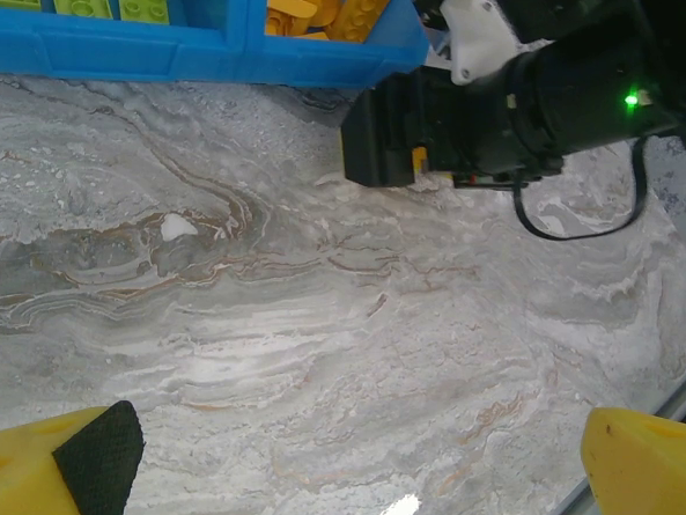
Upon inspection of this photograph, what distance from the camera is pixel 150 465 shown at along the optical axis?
0.238 metres

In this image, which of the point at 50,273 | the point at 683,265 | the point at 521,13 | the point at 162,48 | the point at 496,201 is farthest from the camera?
the point at 683,265

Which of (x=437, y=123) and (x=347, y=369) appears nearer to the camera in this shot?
(x=437, y=123)

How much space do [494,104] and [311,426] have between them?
0.216 m

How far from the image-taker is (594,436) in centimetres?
8.7

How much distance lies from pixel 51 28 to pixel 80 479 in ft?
0.831

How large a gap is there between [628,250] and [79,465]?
1.854 feet

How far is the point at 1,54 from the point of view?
243mm

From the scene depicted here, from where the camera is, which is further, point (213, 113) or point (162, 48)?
point (213, 113)

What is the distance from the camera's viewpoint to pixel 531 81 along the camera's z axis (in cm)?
22.1

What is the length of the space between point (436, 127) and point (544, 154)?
6.0cm

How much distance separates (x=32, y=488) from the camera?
0.216 ft

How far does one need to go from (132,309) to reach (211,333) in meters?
0.047

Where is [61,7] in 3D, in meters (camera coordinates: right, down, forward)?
(-0.182, -0.162, 0.296)

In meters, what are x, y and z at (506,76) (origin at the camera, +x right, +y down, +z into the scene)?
(0.085, -0.094, 0.235)

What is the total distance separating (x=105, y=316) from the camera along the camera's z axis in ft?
0.835

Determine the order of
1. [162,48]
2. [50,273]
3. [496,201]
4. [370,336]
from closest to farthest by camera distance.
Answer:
[50,273], [162,48], [370,336], [496,201]

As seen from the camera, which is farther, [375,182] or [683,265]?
[683,265]

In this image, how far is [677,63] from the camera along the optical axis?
0.174 m

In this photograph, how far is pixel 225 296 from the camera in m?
0.288

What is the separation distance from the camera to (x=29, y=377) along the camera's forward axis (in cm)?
22.9

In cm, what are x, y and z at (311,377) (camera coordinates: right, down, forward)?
(-2.0, 7.8, 29.3)

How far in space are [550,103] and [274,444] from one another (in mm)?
238
